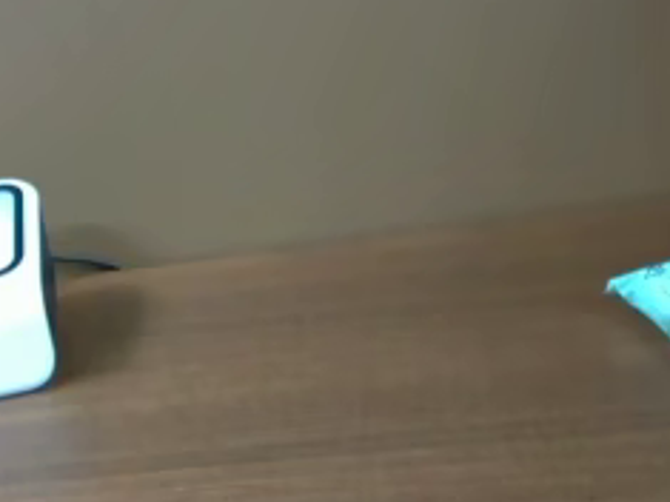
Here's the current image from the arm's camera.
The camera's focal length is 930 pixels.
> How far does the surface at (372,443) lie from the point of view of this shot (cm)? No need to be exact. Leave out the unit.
43
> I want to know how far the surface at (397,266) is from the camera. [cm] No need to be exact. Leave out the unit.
59
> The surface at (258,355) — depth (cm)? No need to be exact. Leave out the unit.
51
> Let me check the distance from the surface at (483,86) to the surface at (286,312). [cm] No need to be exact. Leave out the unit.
19
